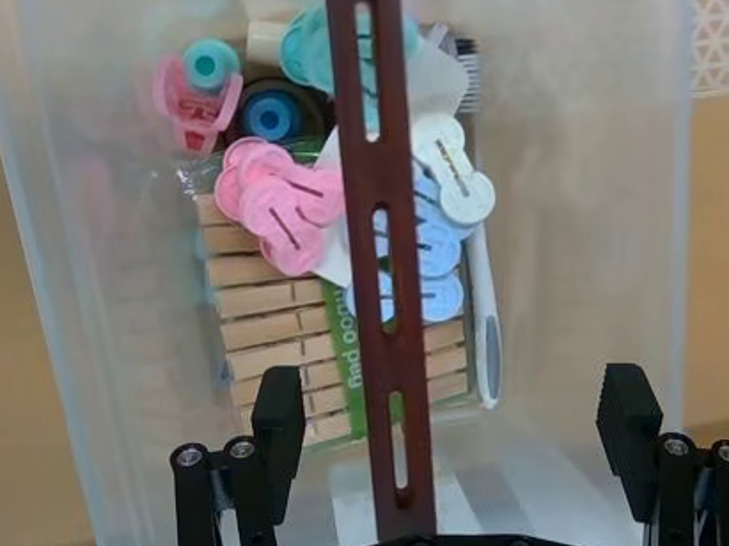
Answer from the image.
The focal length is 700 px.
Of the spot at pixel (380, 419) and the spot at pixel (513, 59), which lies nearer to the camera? Should be the spot at pixel (380, 419).
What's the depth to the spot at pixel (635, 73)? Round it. It's about 21 centimeters away.
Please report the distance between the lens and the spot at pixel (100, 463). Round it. 21 centimeters or so.
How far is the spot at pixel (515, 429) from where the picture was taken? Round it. Close to 38 centimeters.
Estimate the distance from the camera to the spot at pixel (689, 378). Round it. 40 centimeters from the camera.
